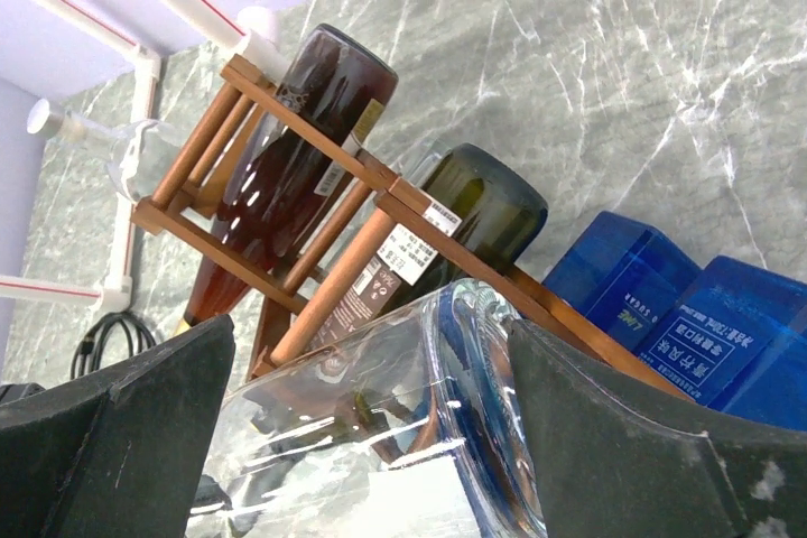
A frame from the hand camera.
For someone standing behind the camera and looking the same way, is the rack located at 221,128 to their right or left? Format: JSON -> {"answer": "left"}
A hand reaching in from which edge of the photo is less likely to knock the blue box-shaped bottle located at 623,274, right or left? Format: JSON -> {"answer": "left"}
